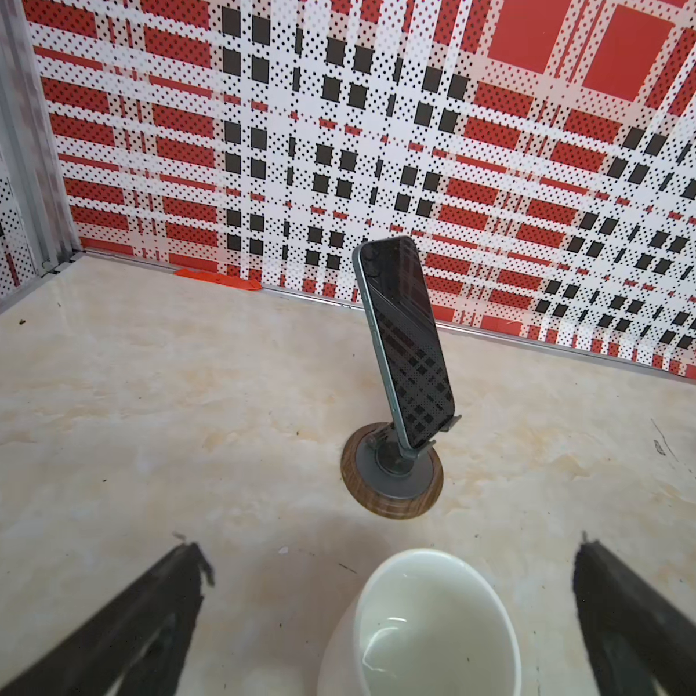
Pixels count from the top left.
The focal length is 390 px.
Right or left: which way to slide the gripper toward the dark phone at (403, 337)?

right

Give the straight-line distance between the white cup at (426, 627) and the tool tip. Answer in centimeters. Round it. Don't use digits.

eighteen centimetres

